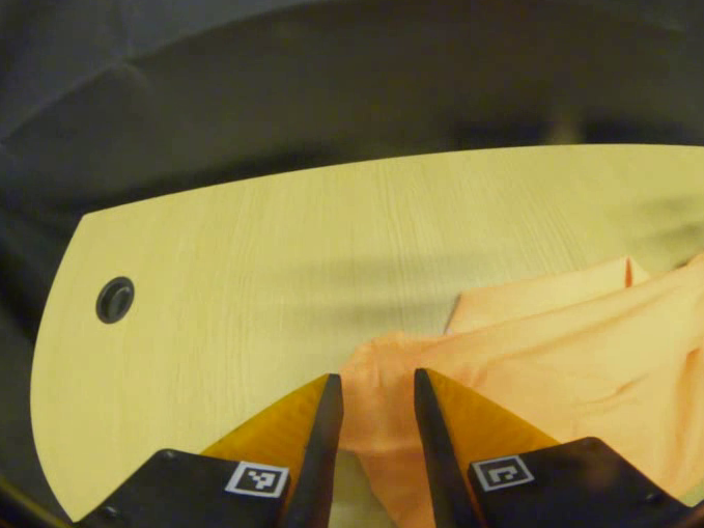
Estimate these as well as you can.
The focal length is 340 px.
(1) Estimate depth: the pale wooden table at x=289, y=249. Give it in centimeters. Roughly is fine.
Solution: 27 centimeters
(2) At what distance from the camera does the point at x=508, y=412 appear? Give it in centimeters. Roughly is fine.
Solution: 10 centimeters
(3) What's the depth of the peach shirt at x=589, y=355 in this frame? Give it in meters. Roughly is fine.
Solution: 0.17 meters
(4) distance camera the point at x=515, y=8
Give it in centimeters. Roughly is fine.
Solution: 18 centimeters
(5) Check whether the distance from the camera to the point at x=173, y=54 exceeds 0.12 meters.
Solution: Yes
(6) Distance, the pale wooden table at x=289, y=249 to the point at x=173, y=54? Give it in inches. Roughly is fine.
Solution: 9 inches
